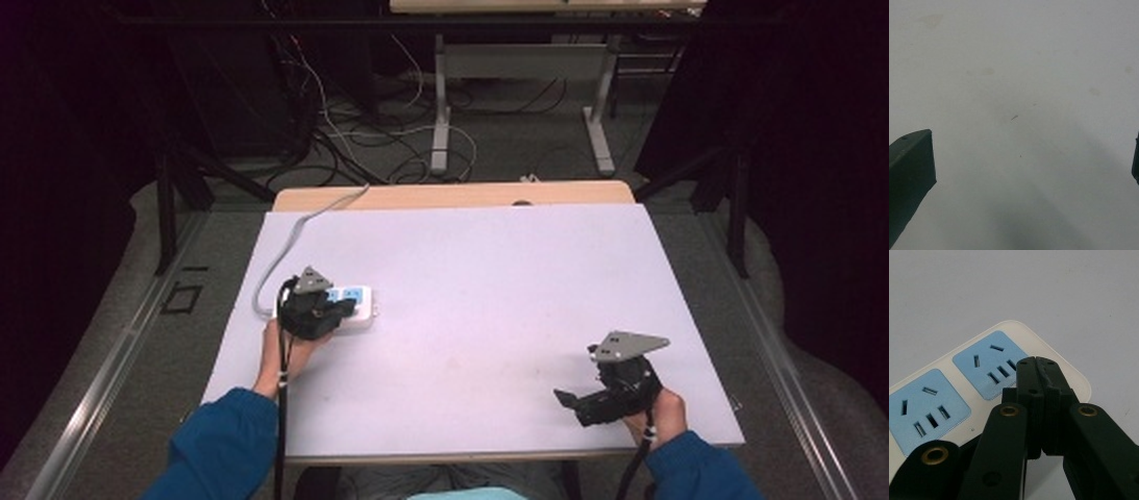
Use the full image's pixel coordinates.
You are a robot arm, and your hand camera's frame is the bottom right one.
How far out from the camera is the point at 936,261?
8.59 inches

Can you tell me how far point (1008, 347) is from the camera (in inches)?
5.06

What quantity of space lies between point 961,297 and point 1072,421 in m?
0.158

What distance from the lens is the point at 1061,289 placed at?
197 millimetres

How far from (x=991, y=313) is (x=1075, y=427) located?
13.6 cm

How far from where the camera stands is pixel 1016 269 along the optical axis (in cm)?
21.2

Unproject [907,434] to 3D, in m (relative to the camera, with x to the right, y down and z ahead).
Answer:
(-0.048, 0.027, 0.102)

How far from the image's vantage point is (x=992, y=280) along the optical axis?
8.01 inches

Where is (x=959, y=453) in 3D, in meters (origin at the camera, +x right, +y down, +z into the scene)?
(-0.015, 0.021, 0.062)

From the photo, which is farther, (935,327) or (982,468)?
(935,327)

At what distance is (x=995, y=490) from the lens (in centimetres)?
4.8

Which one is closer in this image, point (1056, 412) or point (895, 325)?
point (1056, 412)

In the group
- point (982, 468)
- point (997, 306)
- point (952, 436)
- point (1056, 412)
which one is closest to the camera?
point (982, 468)

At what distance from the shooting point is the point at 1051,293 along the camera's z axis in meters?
0.195

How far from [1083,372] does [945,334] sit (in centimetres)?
10.4

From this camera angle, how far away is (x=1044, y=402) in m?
0.080

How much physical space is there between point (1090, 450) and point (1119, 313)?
0.157 m
